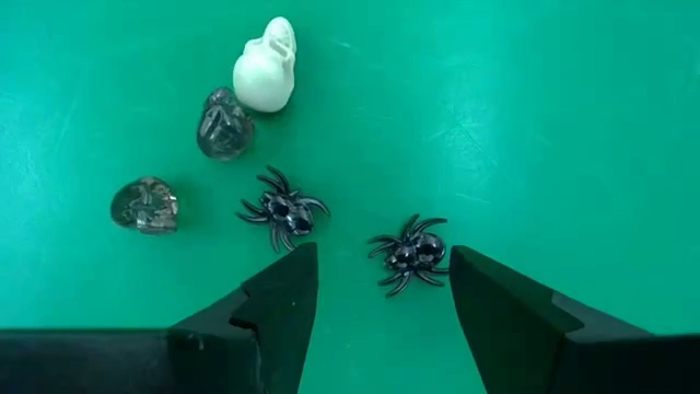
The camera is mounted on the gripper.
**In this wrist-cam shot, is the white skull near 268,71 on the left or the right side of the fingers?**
left

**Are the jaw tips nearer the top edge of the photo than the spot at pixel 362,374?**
Yep

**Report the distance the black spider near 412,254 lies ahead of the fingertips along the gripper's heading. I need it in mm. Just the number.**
11

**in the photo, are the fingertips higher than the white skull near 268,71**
Nope

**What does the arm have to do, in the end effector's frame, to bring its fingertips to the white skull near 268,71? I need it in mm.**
left 38 / up 54 / forward 21

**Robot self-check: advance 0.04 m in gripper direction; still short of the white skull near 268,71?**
Nope

